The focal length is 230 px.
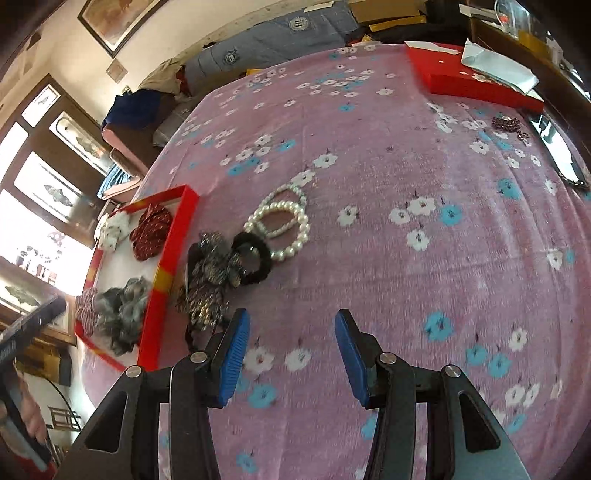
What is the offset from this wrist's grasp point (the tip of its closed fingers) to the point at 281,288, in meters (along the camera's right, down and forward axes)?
(-0.010, -0.007, 0.065)

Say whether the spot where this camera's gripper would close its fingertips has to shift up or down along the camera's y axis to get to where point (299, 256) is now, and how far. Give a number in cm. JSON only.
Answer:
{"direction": "up", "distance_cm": 3.5}

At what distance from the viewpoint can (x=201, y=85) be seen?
1338 mm

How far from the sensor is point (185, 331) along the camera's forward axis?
0.656 ft

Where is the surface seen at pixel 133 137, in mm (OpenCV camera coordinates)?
(-1210, -895, 1246)

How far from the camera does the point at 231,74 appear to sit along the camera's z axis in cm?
122.6

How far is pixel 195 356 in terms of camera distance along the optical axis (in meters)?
0.07

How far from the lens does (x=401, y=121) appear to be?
0.23m

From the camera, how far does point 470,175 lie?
0.17m

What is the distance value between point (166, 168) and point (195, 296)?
1.177ft

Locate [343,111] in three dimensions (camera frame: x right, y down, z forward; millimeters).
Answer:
(73, -203, 270)

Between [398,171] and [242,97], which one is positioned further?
[242,97]

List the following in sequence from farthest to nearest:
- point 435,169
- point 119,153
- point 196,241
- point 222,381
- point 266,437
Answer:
point 119,153, point 196,241, point 435,169, point 266,437, point 222,381

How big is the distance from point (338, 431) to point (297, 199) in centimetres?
21.6

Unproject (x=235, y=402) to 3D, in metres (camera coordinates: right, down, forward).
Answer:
(-0.049, 0.129, 0.164)

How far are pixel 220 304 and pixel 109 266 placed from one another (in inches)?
12.34

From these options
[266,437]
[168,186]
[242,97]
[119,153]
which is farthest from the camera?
[119,153]

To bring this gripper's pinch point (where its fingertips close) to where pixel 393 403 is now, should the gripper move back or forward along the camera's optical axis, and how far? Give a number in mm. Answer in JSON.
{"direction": "back", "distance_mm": 78}

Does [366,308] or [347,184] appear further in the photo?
[347,184]

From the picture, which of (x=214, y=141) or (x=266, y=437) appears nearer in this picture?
(x=266, y=437)

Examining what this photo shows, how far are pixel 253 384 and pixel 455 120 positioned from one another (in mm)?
372

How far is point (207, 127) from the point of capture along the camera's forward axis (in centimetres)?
41.2

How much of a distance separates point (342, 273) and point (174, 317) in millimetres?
189

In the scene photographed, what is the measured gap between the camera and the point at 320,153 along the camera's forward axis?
248 millimetres

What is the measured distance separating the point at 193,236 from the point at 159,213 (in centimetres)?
7.5

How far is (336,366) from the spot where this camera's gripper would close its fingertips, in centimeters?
6.0

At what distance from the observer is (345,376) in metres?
0.15
